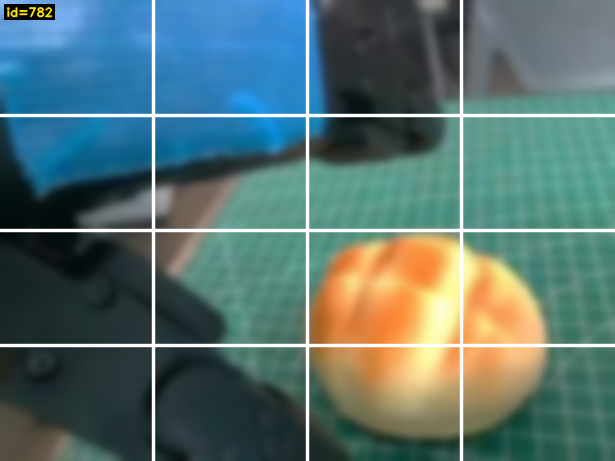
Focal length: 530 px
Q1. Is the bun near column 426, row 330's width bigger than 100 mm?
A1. no

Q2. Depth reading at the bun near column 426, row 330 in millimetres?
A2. 154 mm

